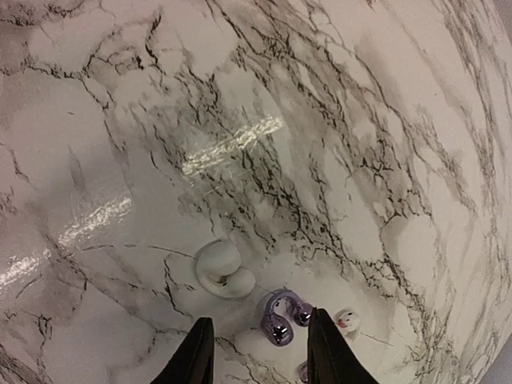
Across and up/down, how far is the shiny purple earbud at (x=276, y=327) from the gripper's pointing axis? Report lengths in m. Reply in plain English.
To line the gripper up with the shiny purple earbud at (x=276, y=327) in its own frame, it should move 0.013 m right and 0.031 m down.
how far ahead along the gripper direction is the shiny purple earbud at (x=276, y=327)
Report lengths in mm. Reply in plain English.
The forward offset of the shiny purple earbud at (x=276, y=327) from the gripper's fingertips along the tool axis is 23 mm.
